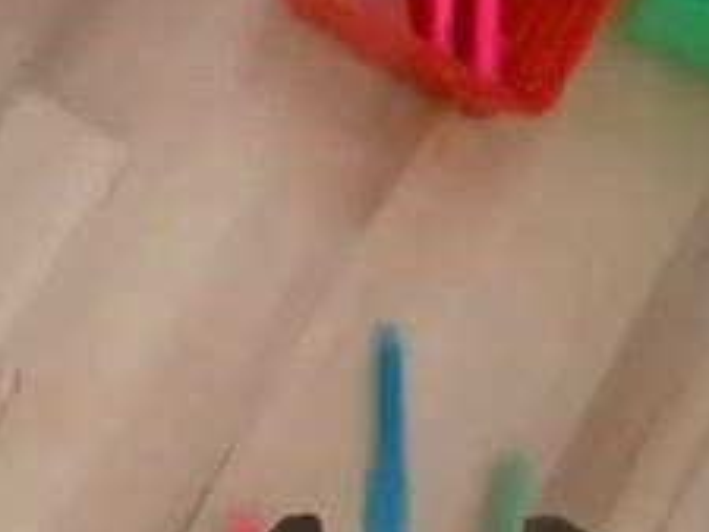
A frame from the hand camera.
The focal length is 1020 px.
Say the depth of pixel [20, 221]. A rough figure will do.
37 centimeters
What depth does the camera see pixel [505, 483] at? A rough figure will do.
39 centimeters
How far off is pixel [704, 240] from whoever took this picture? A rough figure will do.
42 centimeters
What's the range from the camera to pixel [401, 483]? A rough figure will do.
38 centimeters
